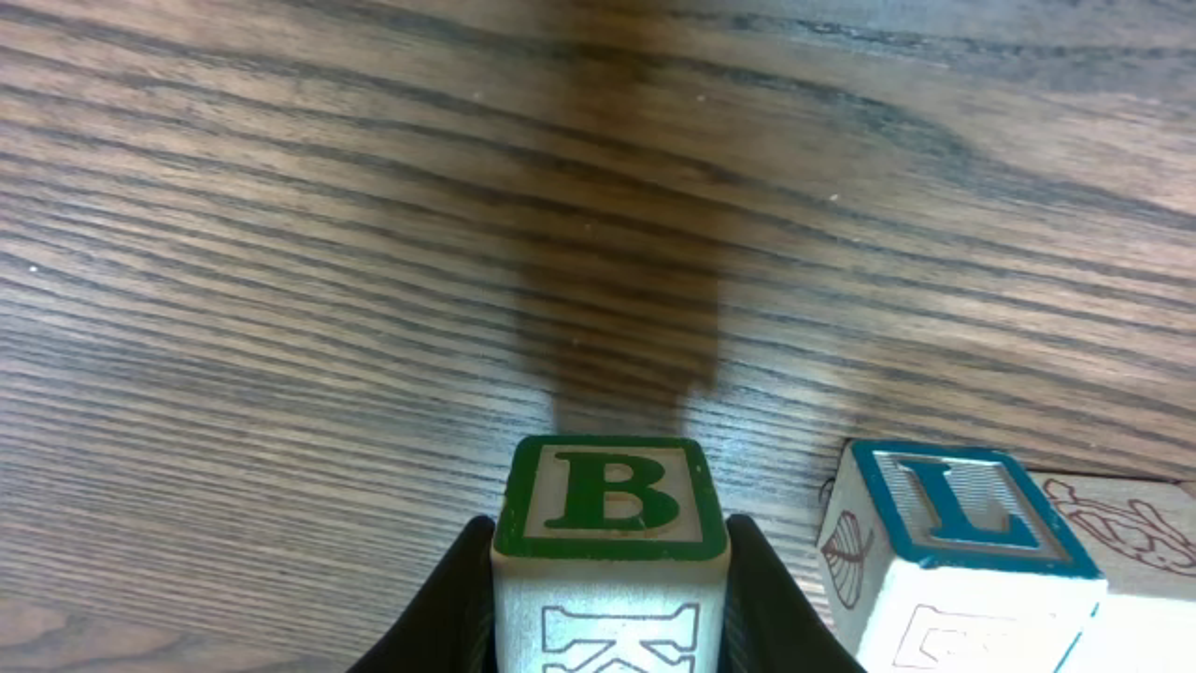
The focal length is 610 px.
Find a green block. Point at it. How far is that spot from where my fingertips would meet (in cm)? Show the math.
Where the fingertips would meet: at (593, 552), depth ≈ 9.5 cm
Green block: at (612, 498), depth ≈ 8.8 cm
Ahead = object depth - fingertip depth = 8.8 - 9.5 = -0.7 cm
Right of the fingertips ≈ 0.3 cm
Down from the fingertips ≈ -1.0 cm
Total distance = √(ahead² + right² + down²) = √((-0.7)² + 0.3² + (-1.0)²) = 1.3 cm
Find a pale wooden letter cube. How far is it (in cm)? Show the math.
Position in the image: (612, 550)
Edges: (492, 554), (729, 554)
Size in the image = 729 - 492 = 237 px
Physical size ≈ 3.1 cm
Depth = focal length × physical size / size in the image = 610 × 3.1 / 237 = 8.0 cm
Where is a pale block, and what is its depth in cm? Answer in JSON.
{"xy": [1131, 516], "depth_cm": 10.2}
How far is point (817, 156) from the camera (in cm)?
9.1
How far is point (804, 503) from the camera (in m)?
0.12
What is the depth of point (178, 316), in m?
0.12
